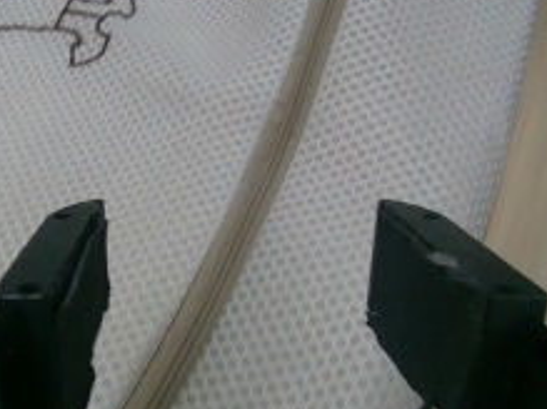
The spot at pixel <360, 173> has a depth from the camera of 20.2 cm.
The estimated depth of the spot at pixel <206, 360> from the camera is 16.2 cm.
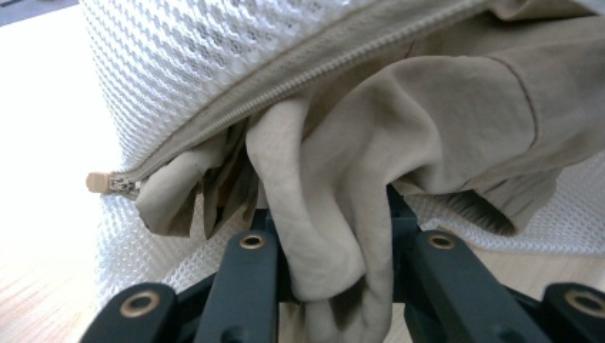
The spot at pixel <13, 90> has a depth from the camera of 25.1 cm.
The estimated depth of the spot at pixel <84, 220> from the camera is 18.7 cm.
